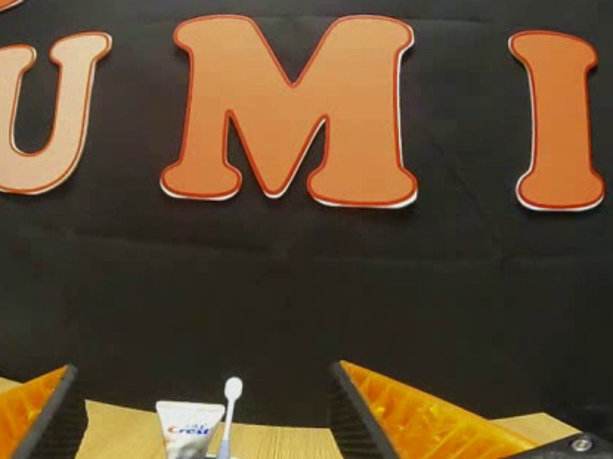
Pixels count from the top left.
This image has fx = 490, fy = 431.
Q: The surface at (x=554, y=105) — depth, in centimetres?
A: About 62.8 cm
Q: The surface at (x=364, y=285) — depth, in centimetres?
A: About 65.0 cm
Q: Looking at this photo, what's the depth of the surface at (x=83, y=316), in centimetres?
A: About 67.8 cm
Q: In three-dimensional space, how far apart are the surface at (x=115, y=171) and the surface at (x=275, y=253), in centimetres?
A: About 28.0 cm
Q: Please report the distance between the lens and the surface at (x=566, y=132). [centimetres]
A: About 62.7 cm
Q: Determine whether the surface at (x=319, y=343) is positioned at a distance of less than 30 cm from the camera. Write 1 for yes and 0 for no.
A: 0
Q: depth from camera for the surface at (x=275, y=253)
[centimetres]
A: About 65.5 cm
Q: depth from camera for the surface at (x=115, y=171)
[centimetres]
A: About 66.8 cm
